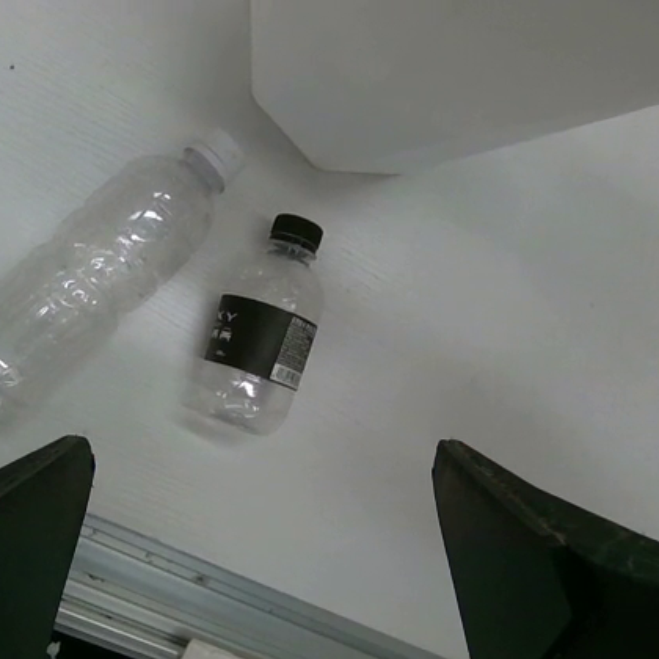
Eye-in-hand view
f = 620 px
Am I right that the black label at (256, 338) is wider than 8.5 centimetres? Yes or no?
No
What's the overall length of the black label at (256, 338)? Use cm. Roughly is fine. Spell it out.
Six centimetres
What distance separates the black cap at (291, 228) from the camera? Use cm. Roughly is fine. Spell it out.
Thirty-eight centimetres
